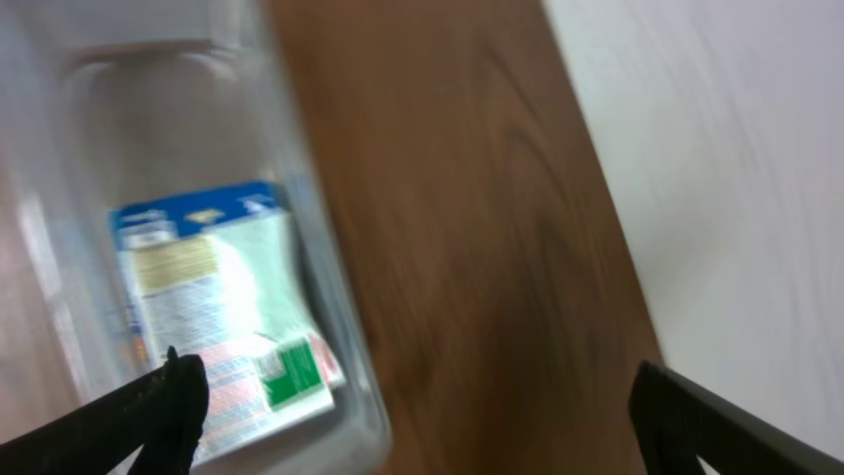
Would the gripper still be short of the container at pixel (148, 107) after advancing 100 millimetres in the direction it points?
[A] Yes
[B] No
[A]

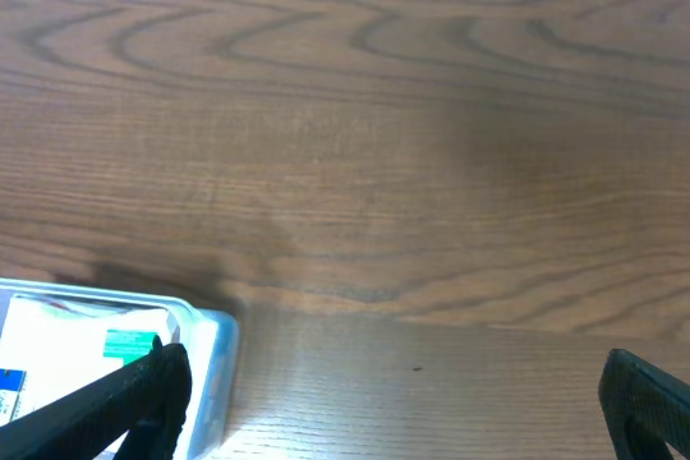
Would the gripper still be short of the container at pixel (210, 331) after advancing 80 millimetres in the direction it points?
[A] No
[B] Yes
[B]

